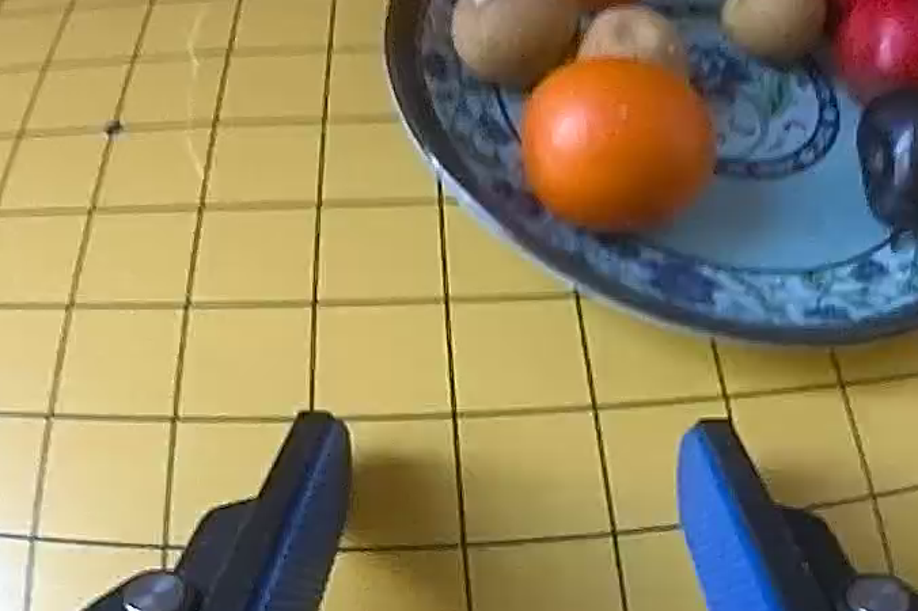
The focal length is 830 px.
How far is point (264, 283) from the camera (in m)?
0.145
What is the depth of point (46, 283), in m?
0.140
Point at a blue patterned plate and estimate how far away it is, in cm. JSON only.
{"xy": [781, 253], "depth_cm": 15.3}
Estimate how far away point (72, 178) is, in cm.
15.6
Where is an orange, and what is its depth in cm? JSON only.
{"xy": [614, 136], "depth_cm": 13.3}
